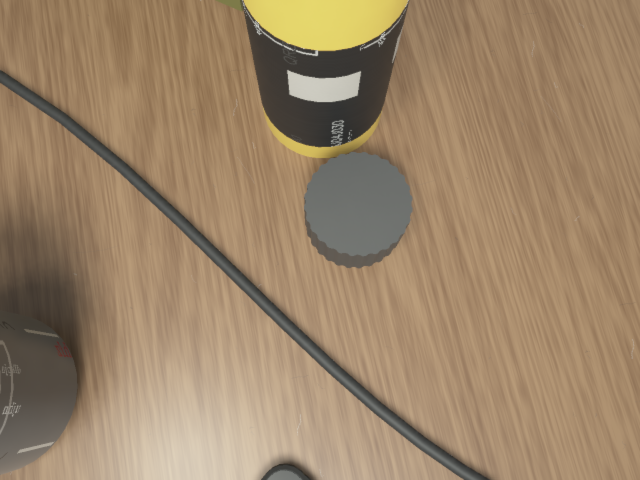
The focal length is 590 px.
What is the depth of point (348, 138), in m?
0.288
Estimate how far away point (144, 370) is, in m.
0.282
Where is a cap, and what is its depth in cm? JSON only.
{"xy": [357, 209], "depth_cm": 27.0}
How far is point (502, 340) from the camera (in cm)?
28.6
